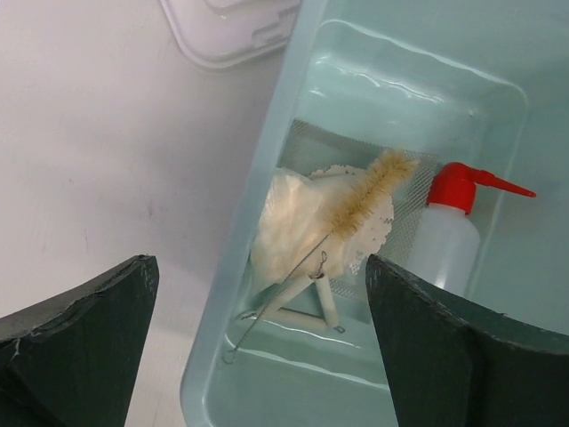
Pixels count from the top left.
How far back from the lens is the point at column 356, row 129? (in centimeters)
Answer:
The camera depth at the point at column 356, row 129 is 33.6 cm.
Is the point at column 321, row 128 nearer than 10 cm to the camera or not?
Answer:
no
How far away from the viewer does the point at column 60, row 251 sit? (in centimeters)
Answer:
The point at column 60, row 251 lies at roughly 30.2 cm from the camera.
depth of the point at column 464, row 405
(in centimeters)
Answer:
The distance between the camera and the point at column 464, row 405 comes out to 7.7 cm.
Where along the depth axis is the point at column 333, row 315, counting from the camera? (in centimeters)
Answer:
Relative to the camera, the point at column 333, row 315 sits at a depth of 31.9 cm.
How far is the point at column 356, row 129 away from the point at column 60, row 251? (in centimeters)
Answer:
The distance from the point at column 356, row 129 to the point at column 60, row 251 is 26.8 cm.
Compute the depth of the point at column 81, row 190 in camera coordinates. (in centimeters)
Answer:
From the lens, the point at column 81, row 190 is about 30.4 cm away.
